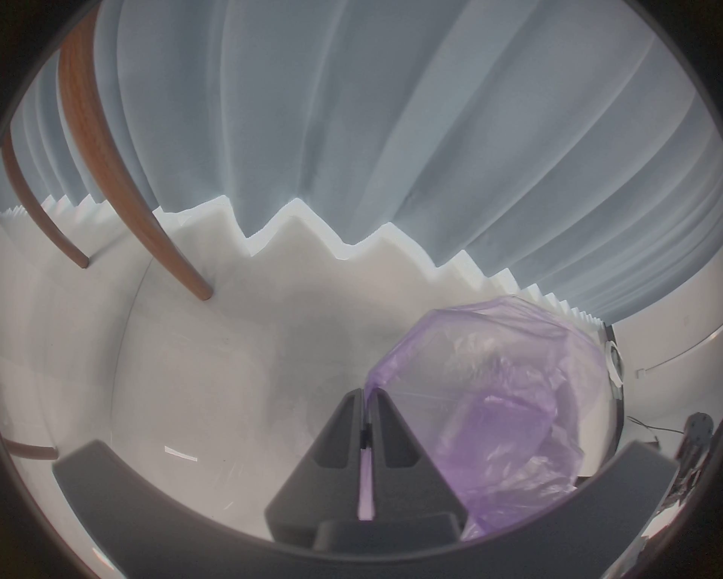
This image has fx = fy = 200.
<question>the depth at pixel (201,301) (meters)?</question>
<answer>about 0.264 meters</answer>
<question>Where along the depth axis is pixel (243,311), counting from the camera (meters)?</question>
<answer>about 0.285 meters</answer>
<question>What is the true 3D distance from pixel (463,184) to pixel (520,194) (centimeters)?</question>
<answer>about 9.8 centimeters</answer>
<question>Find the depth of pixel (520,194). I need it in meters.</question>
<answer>about 0.239 meters</answer>
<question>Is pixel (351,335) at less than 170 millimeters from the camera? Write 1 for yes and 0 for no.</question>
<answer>0</answer>
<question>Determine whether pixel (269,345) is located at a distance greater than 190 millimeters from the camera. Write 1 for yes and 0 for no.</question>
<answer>1</answer>
